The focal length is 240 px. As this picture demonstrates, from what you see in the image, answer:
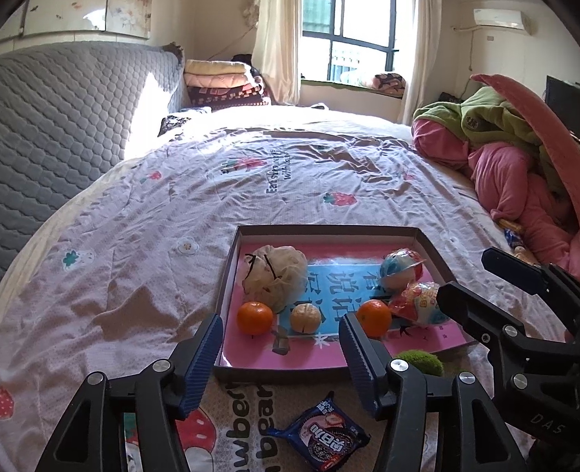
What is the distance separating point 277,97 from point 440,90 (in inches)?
84.68

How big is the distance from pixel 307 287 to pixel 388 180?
439 millimetres

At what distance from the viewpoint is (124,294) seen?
261 millimetres

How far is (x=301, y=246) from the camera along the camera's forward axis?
1.213 ft

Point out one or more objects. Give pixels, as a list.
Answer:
- wall air conditioner (499, 19)

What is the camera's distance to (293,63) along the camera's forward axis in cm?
207.9

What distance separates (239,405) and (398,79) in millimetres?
3271

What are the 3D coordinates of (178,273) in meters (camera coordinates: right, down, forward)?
(-0.155, 0.050, 0.308)

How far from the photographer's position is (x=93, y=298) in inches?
9.78

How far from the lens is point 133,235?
0.361 metres

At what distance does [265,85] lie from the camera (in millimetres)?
2143

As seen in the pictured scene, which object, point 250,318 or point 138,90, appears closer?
point 250,318

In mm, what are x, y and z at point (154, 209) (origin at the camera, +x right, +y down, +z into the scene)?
(-269, -58, 428)

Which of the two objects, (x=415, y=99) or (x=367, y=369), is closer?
(x=367, y=369)

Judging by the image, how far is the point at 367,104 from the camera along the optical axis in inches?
98.74

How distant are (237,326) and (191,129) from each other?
2.955 feet

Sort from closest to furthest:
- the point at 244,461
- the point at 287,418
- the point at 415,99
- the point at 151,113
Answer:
1. the point at 244,461
2. the point at 287,418
3. the point at 151,113
4. the point at 415,99

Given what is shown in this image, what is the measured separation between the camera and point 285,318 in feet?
0.859
